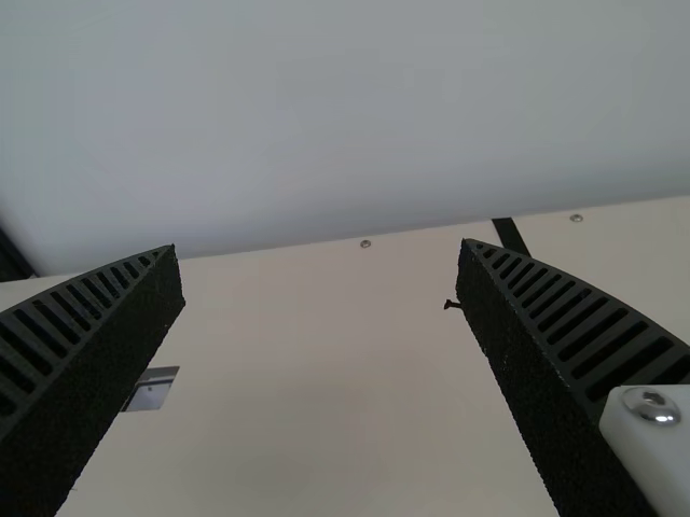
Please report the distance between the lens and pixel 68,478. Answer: Somewhere near 7.5 centimeters.
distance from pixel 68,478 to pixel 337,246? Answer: Just about 48.5 centimeters.
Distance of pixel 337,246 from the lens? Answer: Estimated at 55.5 centimeters.
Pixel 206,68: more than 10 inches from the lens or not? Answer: yep
